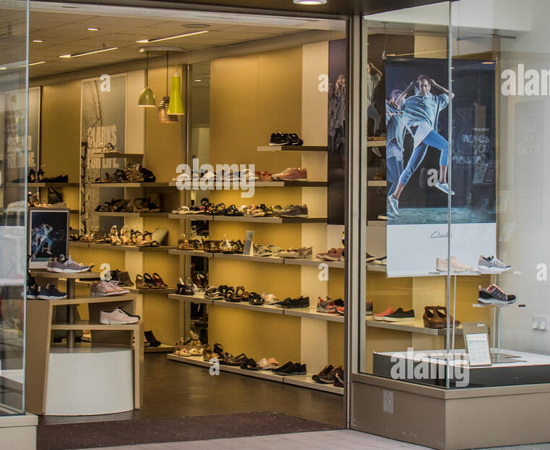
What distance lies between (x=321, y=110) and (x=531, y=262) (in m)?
2.99

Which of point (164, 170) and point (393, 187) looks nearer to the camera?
point (393, 187)

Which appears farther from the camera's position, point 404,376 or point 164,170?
point 164,170

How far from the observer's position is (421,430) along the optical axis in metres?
6.98

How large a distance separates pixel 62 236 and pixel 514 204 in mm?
3836

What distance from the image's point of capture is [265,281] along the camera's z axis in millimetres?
10792

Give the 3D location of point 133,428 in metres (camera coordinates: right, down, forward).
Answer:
(-1.00, 1.44, 7.60)

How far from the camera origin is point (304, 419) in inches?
317

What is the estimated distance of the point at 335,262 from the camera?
31.7ft

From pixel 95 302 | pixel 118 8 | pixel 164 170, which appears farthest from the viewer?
pixel 164 170

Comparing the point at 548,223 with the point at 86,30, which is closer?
the point at 548,223

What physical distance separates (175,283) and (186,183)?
118 centimetres

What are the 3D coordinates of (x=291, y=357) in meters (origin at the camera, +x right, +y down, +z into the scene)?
(0.15, 1.26, 10.29)

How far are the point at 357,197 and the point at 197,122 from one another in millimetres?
4783

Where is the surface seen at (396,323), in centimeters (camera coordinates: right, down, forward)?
(83, 67, 741)

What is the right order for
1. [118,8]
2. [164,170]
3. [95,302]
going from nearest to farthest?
[118,8], [95,302], [164,170]

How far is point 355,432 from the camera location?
749 cm

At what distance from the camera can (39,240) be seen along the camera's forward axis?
29.8 feet

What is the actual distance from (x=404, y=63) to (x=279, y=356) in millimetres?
4013

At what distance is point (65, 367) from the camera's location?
8172 mm

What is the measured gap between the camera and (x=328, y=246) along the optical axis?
9936 millimetres

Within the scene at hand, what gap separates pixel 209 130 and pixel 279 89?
4.46 feet

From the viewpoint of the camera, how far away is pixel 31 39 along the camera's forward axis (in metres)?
10.6
